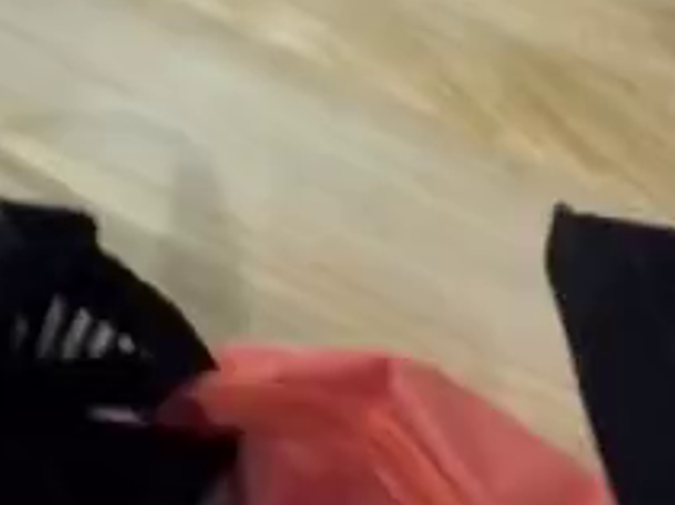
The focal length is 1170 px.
Pixel x=449, y=369 sits 38.5 centimetres from the camera.
The 3D distance between pixel x=407, y=91 and pixel x=449, y=369 comes to 11.0 centimetres.
The camera is separated from pixel x=267, y=145 by 43.5 centimetres.
Taking depth into account, pixel x=267, y=145 and pixel x=529, y=385 are 13.2 centimetres apart.
Pixel x=407, y=91 appears at a camera distance of 43.5 centimetres.
The z-distance from the camera to pixel x=481, y=212 is 40.8 centimetres.
From the lens, pixel x=529, y=385 is about 37.9 centimetres away.
